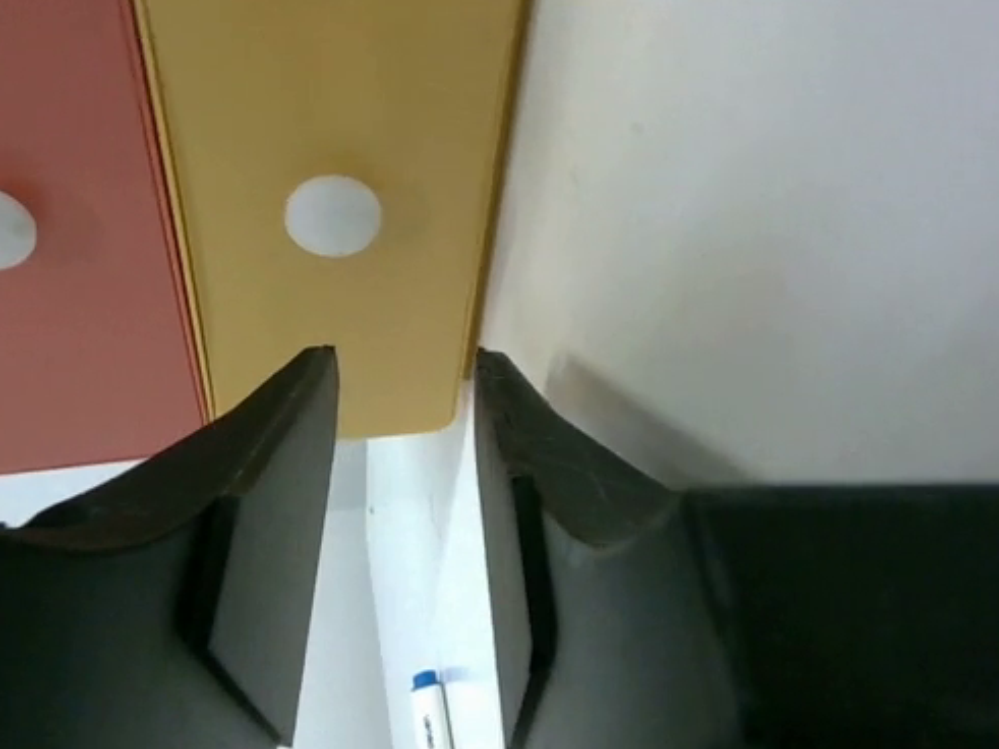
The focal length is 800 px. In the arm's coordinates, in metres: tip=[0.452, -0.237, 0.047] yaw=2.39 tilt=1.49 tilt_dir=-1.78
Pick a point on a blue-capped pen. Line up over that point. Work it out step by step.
Blue-capped pen: at (430, 717)
Going straight down, the gripper lands at: (555, 365)
Gap right in the picture ≈ -0.189 m
Gap up in the picture ≈ -0.134 m
Picture right, in the arm's axes = (cos(yaw), sin(yaw)) = (cos(2.39), sin(2.39)) = (-0.731, 0.683)
Picture up, in the arm's axes = (-sin(yaw), cos(yaw)) = (-0.683, -0.731)
Move = gap right * picture right + gap up * picture up = -0.189 * (-0.731, 0.683) + (-0.134) * (-0.683, -0.731) = (0.230, -0.031) m
New position = tip + move = (0.452, -0.237) + (0.230, -0.031) = (0.682, -0.268) m
Length of the move = sqrt(0.230^2 + (-0.031)^2) = 0.232 m
Lined up to begin with (within 0.02 m)? 0.232 >= 0.02, so no
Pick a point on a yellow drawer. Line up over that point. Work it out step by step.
Yellow drawer: at (326, 1)
Going straight down, the gripper lands at: (555, 365)
Gap right in the picture ≈ 0.014 m (measured in the arm's xy plane; from this camera angle, the point appears left of the landing spot)
Gap up in the picture ≈ 0.066 m
Picture right, in the arm's axes = (cos(yaw), sin(yaw)) = (cos(2.39), sin(2.39)) = (-0.731, 0.683)
Picture up, in the arm's axes = (-sin(yaw), cos(yaw)) = (-0.683, -0.731)
Move = gap right * picture right + gap up * picture up = 0.014 * (-0.731, 0.683) + 0.066 * (-0.683, -0.731) = (-0.055, -0.039) m
New position = tip + move = (0.452, -0.237) + (-0.055, -0.039) = (0.397, -0.276) m
Length of the move = sqrt((-0.055)^2 + (-0.039)^2) = 0.067 m
Lined up to begin with (within 0.02 m)? 0.067 >= 0.02, so no
